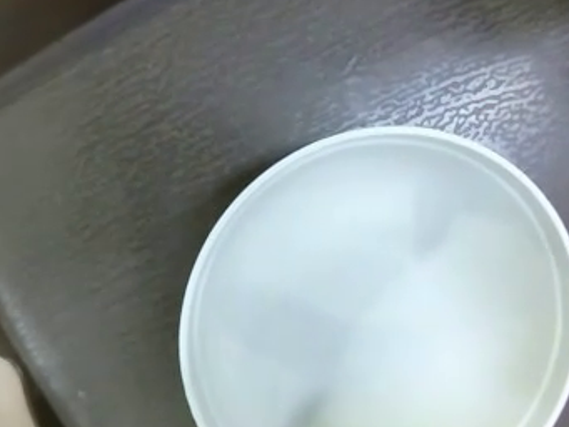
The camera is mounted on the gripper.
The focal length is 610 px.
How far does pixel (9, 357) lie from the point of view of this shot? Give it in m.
0.195
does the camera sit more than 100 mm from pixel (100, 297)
Yes.
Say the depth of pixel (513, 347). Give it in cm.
20.3
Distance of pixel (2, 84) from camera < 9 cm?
No.
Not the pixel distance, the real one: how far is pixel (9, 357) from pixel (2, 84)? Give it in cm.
9.7
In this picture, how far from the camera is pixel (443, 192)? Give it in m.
0.197
